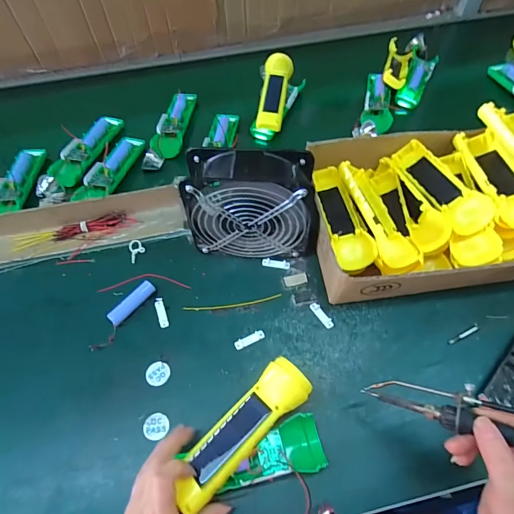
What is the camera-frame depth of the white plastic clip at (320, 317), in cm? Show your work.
Edges: (311, 303), (332, 328)
Physical span across the view ≈ 4.0 cm
Span in the image = √((332 − 311)² + (328 − 303)²) = 33 px
Focal length ≈ 370 px
Distance from the camera = focal length × physical span ÷ span in the image = 370 × 4.0 ÷ 33 = 44.8 cm
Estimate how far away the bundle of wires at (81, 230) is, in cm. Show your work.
Edges: (13, 247), (132, 218)
Physical span across the view ≈ 17.7 cm
Span in the image = √((132 − 13)² + (247 − 218)²) = 122 px
Distance from the camera = focal length × physical span ÷ span in the image = 370 × 17.7 ÷ 122 = 53.7 cm
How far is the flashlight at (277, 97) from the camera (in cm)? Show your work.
Edges: (291, 60), (251, 135)
Physical span across the view ≈ 15.6 cm
Span in the image = √((291 − 251)² + (135 − 60)²) = 85 px
Distance from the camera = focal length × physical span ÷ span in the image = 370 × 15.6 ÷ 85 = 67.9 cm
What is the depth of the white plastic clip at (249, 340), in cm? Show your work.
Edges: (234, 347), (264, 333)
Physical span across the view ≈ 4.0 cm
Span in the image = √((264 − 234)² + (347 − 333)²) = 33 px
Distance from the camera = focal length × physical span ÷ span in the image = 370 × 4.0 ÷ 33 = 44.8 cm
